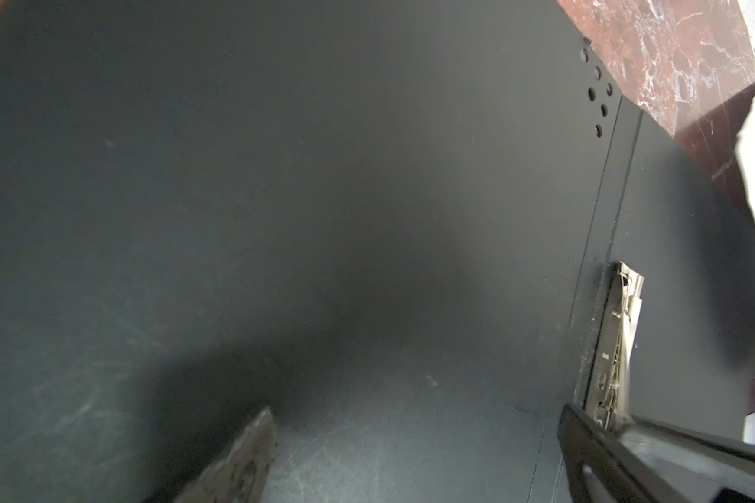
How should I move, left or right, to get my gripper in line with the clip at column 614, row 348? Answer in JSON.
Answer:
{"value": "right"}
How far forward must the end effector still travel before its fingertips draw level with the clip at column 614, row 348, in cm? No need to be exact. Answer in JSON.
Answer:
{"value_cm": 8}
